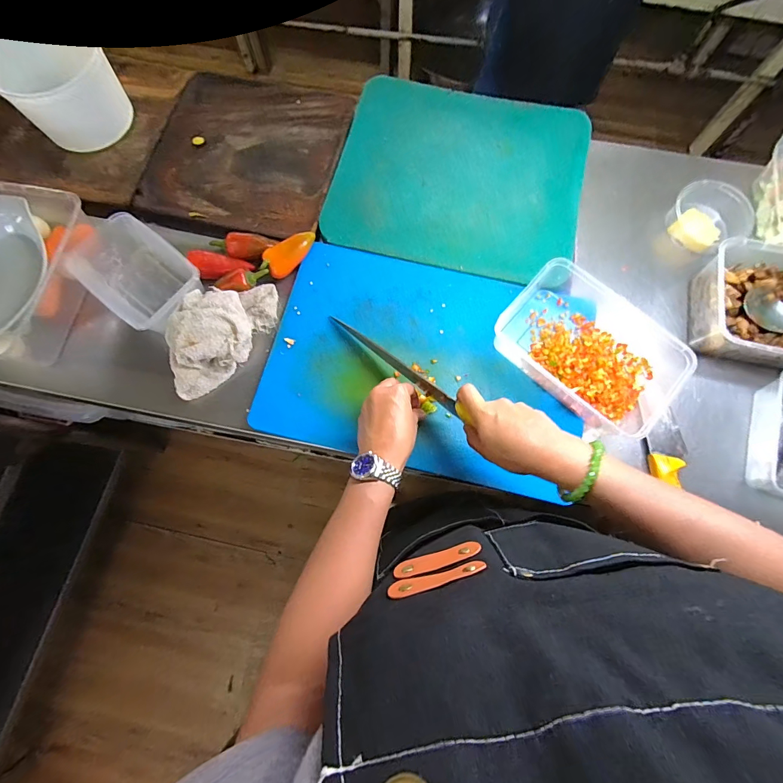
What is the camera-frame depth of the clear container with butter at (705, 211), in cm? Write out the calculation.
Opposite edges: (666, 216), (754, 216)
Real size across the line of sight ~ 13.9 cm
Apparent size = 754 - 666 = 88 px
Focal length ~ 370 px
Depth = focal length * real size / apparent size = 370 * 13.9 / 88 = 58.4 cm
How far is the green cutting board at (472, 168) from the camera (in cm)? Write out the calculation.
Opposite edges: (339, 159), (580, 202)
Real size across the line of sight ~ 39.8 cm
Apparent size = sqrt((580 - 339)**2 + (202 - 159)**2) = 245 px
Depth = focal length * real size / apparent size = 370 * 39.8 / 245 = 60.1 cm
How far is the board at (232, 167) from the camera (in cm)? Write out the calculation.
Opposite edges: (159, 137), (332, 175)
Real size across the line of sight ~ 30.3 cm
Apparent size = sqrt((332 - 159)**2 + (175 - 137)**2) = 177 px
Depth = focal length * real size / apparent size = 370 * 30.3 / 177 = 63.3 cm
